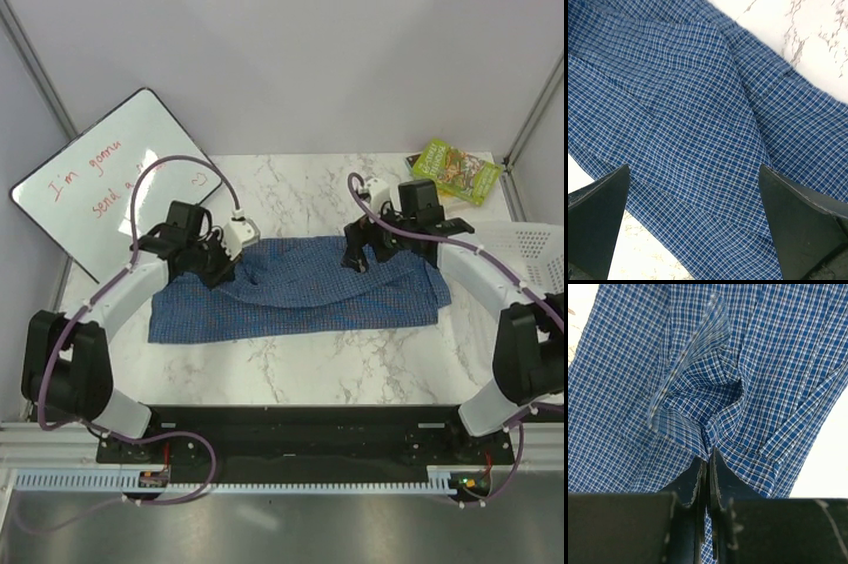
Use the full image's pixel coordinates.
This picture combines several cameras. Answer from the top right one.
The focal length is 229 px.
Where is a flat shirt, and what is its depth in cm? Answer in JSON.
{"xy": [685, 99], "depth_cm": 23.5}
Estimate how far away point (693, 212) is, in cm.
26.4
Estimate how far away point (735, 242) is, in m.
0.241
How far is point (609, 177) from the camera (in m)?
0.121
